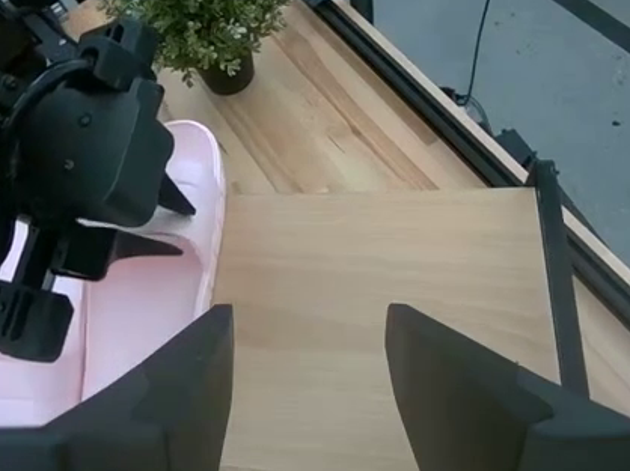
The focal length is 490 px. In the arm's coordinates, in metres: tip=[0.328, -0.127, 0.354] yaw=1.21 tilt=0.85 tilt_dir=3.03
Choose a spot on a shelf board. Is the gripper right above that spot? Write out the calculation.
Shelf board: at (305, 279)
Going straight down, the gripper lands at: (380, 421)
Error right in the picture ≈ -0.044 m
Error up in the picture ≈ 0.098 m
Picture right, in the arm's axes = (cos(yaw), sin(yaw)) = (cos(1.21), sin(1.21)) = (0.353, 0.936)
Picture up, in the arm's axes = (-sin(yaw), cos(yaw)) = (-0.936, 0.353)
Move = error right × picture right + error up × picture up = -0.044 × (0.353, 0.936) + 0.098 × (-0.936, 0.353) = (-0.107, -0.007) m
New position = tip + move = (0.328, -0.127) + (-0.107, -0.007) = (0.221, -0.134) m
Length of the move = √((-0.107)² + (-0.007)²) = 0.107 m
Lined up (within 0.02 m)? 0.107 ≥ 0.02, so no
